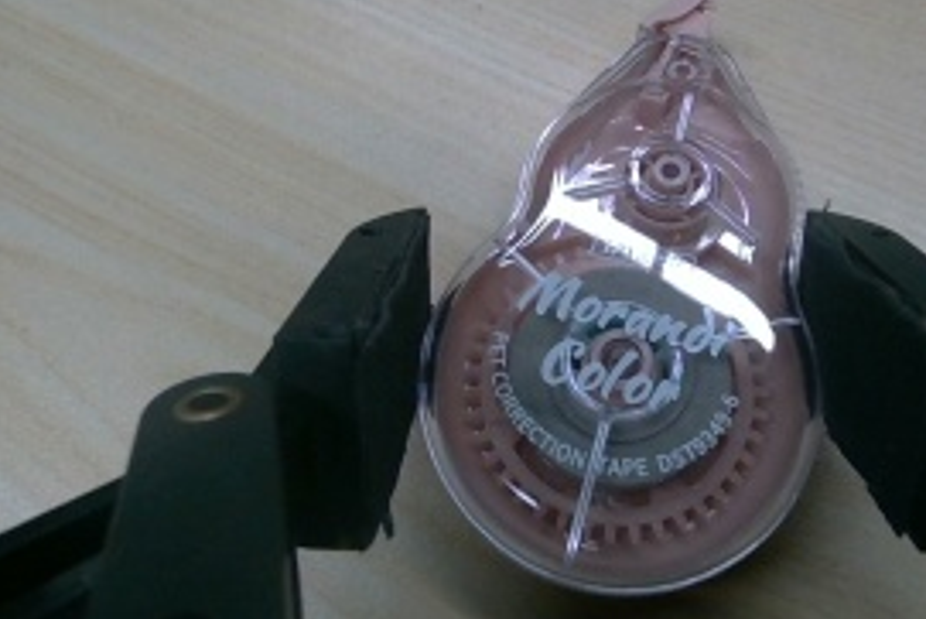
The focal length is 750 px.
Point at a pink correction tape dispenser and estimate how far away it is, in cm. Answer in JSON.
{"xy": [630, 357], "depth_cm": 7.9}
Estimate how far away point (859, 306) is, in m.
0.077
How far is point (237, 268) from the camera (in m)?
0.123
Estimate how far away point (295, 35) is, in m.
0.143
